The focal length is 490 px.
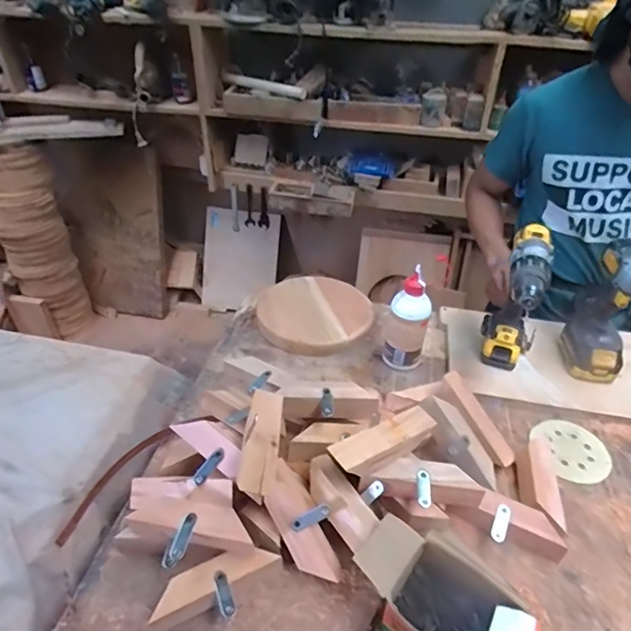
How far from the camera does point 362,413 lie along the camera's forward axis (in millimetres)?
722

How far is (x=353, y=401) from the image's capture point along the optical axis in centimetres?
72.0

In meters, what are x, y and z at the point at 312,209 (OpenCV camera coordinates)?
(-0.010, -0.405, 1.859)

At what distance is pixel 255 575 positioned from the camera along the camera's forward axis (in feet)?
2.02

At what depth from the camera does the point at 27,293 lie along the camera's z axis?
201.5 cm

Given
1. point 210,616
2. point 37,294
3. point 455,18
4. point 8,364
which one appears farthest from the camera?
point 37,294

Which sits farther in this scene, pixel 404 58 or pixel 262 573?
pixel 404 58

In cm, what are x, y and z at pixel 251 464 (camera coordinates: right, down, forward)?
(-8.0, 18.4, 60.2)

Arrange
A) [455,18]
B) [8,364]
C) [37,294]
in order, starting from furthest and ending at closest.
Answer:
[37,294]
[455,18]
[8,364]

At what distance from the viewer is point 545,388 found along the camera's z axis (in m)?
0.88

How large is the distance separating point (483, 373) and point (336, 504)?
0.41m

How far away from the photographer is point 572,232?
1025 mm

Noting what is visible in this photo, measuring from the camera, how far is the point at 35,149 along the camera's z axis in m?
1.76

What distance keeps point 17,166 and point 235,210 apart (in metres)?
0.80

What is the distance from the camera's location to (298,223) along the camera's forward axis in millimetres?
2119

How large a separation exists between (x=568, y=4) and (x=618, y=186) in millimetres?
811

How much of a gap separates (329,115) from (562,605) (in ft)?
4.98

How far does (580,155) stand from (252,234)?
1408mm

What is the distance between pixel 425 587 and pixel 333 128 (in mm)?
1492

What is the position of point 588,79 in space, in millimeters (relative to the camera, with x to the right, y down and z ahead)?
(529, -457, 941)

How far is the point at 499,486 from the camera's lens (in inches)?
28.65

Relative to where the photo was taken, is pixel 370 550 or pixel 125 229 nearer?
pixel 370 550

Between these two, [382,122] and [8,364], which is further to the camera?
[382,122]
